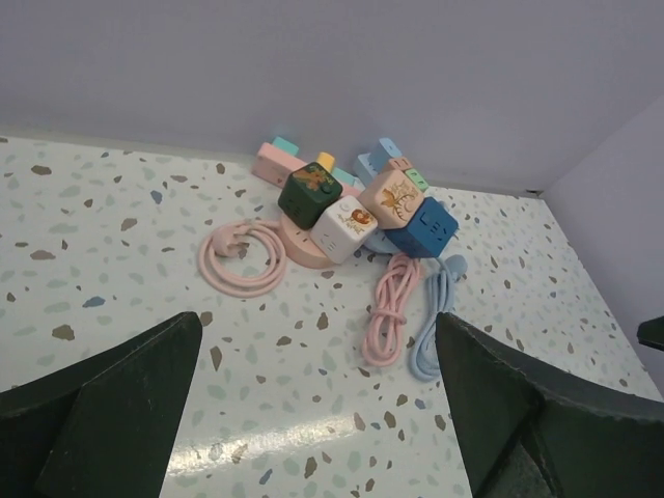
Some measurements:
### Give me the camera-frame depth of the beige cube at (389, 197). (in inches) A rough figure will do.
Around 19 in.

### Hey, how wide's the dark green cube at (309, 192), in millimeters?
Around 73 mm.

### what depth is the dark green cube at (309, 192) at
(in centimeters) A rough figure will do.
Around 49 cm.

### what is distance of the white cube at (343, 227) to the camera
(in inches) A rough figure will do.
Around 19 in.

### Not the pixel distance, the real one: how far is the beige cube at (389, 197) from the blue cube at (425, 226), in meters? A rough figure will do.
Around 0.06 m.

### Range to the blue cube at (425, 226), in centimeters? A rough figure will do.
Around 51 cm.

